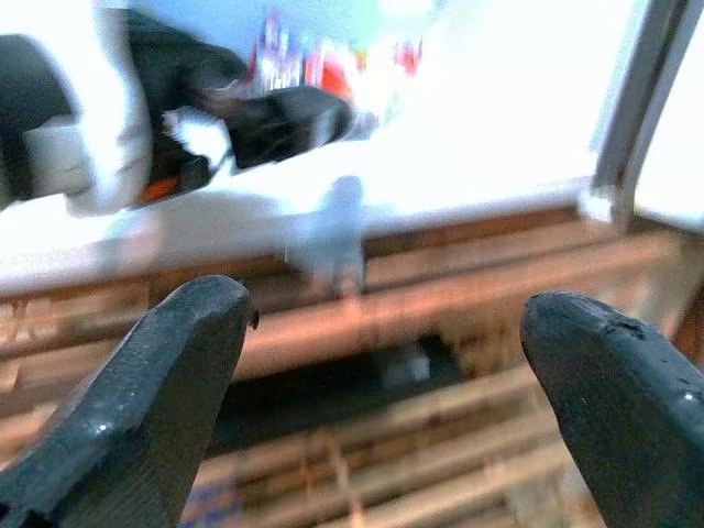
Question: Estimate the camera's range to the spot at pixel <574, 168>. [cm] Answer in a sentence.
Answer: The camera depth at the spot at pixel <574, 168> is 27.2 centimetres.

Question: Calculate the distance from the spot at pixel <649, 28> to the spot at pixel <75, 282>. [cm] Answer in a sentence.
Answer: A string stretched from the spot at pixel <649, 28> to the spot at pixel <75, 282> would measure 31.7 centimetres.

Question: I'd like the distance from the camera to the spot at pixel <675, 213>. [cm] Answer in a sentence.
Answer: The camera sees the spot at pixel <675, 213> at a depth of 25.2 centimetres.

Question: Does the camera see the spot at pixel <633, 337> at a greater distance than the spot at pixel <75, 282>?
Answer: no

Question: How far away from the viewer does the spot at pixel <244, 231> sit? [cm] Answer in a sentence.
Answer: The camera depth at the spot at pixel <244, 231> is 21.4 centimetres.

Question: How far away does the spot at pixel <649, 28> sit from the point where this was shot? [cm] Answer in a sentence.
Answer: The camera sees the spot at pixel <649, 28> at a depth of 23.9 centimetres.

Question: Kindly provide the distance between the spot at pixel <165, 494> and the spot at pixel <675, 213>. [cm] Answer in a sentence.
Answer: As the crow flies, the spot at pixel <165, 494> to the spot at pixel <675, 213> is 29.0 centimetres.

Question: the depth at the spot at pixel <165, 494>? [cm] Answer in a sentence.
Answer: The z-distance from the camera to the spot at pixel <165, 494> is 6.5 centimetres.

